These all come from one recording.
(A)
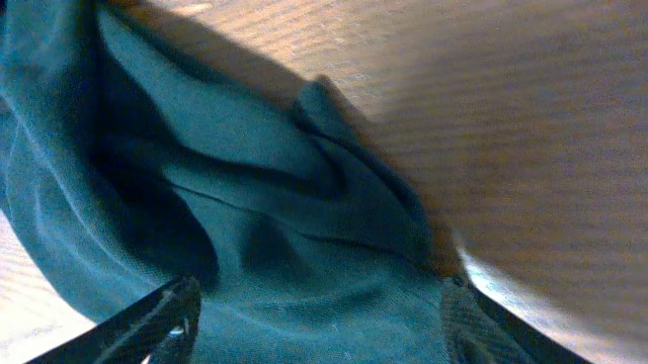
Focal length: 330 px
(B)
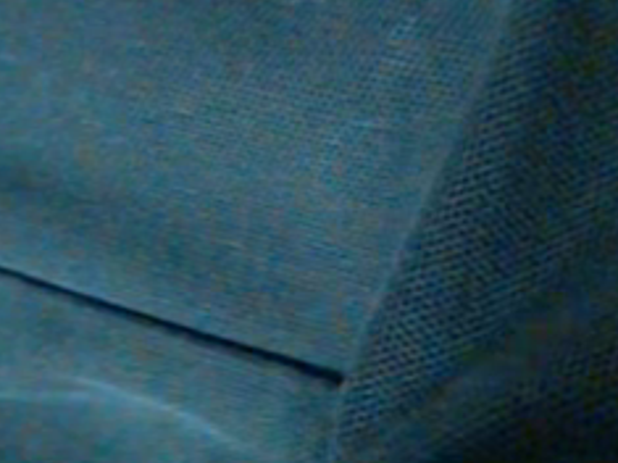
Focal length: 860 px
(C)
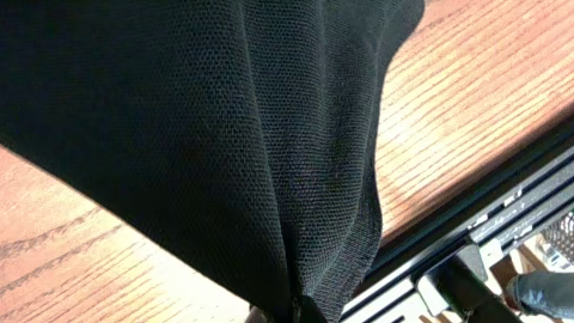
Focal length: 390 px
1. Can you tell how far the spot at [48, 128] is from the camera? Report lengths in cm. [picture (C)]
The depth is 13.4 centimetres.
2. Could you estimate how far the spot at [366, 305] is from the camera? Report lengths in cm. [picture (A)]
Around 11.7 centimetres.
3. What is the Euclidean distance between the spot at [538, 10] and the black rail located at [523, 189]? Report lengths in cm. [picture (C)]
That's roughly 10.5 centimetres.
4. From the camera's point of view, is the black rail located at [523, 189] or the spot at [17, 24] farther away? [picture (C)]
I'd go with the black rail located at [523, 189].
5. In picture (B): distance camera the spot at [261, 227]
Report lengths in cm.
About 13.0 centimetres.
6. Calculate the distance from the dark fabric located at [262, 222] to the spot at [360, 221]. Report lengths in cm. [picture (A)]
3.7 centimetres or so.
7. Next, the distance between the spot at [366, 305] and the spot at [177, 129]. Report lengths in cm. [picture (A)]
roughly 10.3 centimetres
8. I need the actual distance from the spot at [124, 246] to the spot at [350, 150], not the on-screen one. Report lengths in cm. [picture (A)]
approx 9.5 centimetres
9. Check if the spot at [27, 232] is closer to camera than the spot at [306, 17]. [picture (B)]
no
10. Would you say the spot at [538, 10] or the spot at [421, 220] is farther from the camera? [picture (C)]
The spot at [421, 220], by depth.
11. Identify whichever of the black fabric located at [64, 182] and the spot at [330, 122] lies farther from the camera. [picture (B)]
It's the black fabric located at [64, 182].
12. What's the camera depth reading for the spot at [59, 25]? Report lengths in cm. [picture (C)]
It's about 13.0 centimetres away.
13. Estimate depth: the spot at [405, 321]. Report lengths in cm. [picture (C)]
Close to 26.0 centimetres.
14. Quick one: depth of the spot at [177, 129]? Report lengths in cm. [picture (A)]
Approximately 13.8 centimetres.
